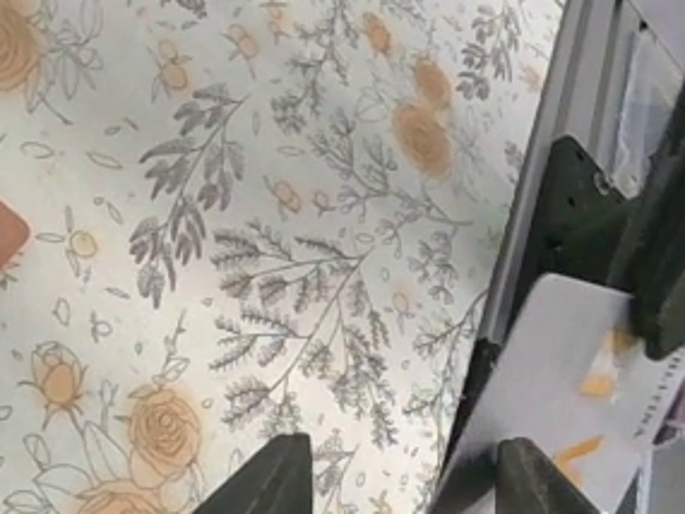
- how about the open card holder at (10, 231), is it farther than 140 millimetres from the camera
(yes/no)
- Yes.
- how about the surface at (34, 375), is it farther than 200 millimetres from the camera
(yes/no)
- Yes.
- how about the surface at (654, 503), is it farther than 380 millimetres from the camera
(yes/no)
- Yes.
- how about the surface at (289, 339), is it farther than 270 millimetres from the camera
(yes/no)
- Yes.
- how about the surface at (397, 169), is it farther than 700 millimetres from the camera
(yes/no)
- No.
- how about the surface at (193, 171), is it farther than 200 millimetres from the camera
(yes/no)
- Yes.
